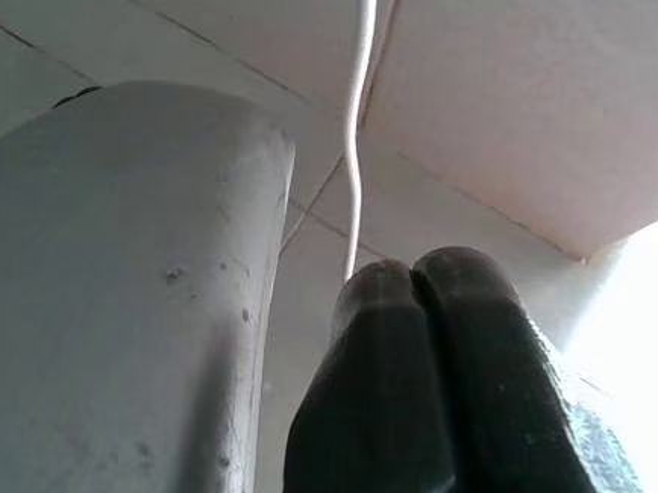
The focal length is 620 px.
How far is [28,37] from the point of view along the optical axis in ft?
1.725

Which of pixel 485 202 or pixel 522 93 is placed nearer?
pixel 522 93

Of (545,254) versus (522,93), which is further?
(545,254)

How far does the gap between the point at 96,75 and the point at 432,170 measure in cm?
30.3

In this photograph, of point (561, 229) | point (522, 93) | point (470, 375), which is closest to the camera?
point (470, 375)

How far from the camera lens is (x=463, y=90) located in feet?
1.383

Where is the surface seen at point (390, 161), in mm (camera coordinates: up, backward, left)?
(73, -537, -53)

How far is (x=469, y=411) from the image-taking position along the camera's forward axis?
0.059m

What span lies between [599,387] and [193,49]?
1.468 feet

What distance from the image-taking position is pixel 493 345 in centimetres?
6.3

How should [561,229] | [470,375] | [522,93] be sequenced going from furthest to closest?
[561,229], [522,93], [470,375]

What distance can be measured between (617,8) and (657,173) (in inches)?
5.14

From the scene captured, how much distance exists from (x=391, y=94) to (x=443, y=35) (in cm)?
9.8

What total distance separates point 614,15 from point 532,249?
25.7 cm

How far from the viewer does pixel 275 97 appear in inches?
21.05

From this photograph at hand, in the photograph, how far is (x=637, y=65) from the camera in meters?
0.321

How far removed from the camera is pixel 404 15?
383 mm

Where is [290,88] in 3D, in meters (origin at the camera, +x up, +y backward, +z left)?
(0.137, -0.537, 0.034)

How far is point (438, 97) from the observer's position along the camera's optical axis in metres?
0.446

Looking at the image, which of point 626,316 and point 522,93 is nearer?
point 522,93

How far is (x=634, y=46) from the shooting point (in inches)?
12.24

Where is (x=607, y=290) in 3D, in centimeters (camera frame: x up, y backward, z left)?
(-3.8, -52.0, -23.5)

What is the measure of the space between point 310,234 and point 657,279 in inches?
11.71
